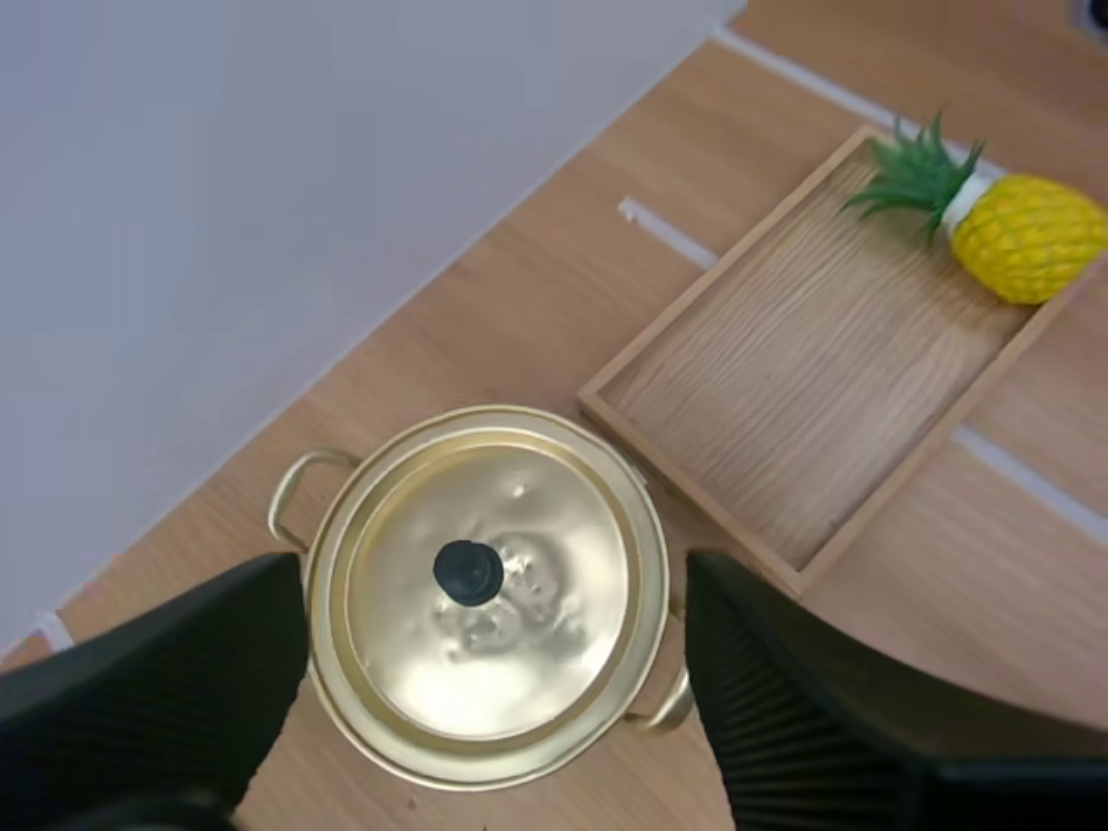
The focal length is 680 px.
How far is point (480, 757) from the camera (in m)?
0.277
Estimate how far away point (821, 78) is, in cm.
47.7
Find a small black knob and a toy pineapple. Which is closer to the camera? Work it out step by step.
Small black knob: at (468, 566), depth ≈ 27.9 cm
Toy pineapple: at (1025, 232), depth ≈ 33.9 cm
Comparison: 27.9 < 33.9
Answer: small black knob
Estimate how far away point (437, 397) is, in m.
0.427
